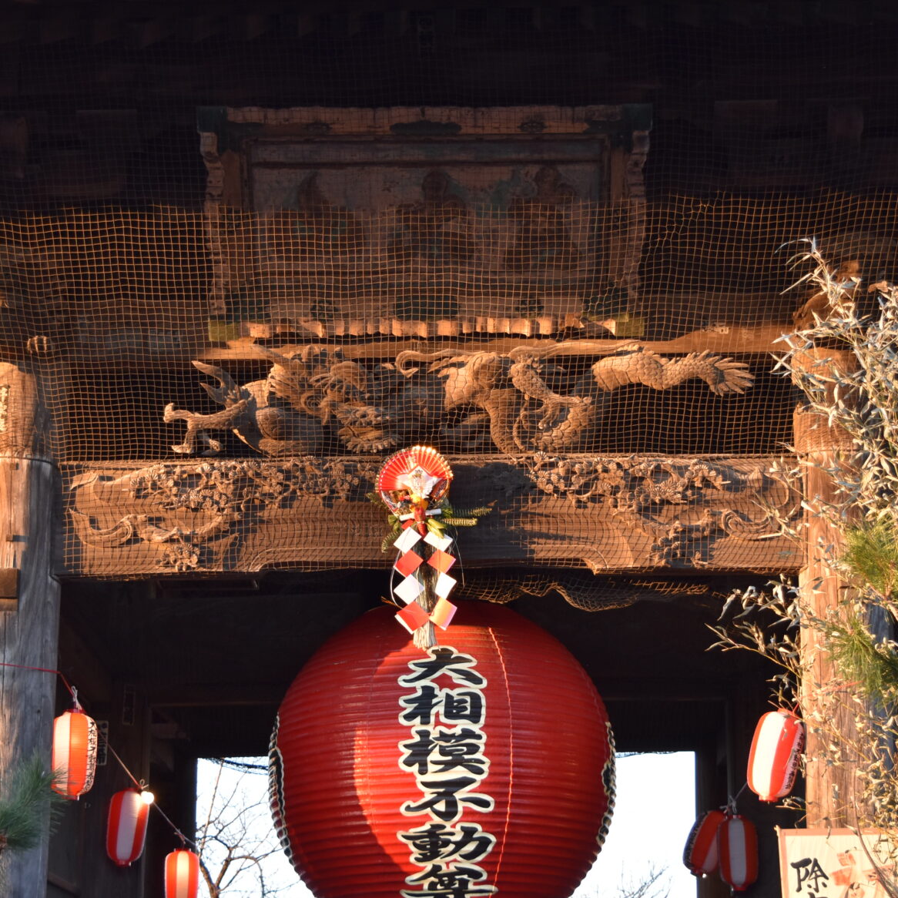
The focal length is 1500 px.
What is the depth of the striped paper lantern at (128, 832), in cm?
767.6
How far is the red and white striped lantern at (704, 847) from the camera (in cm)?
811.7
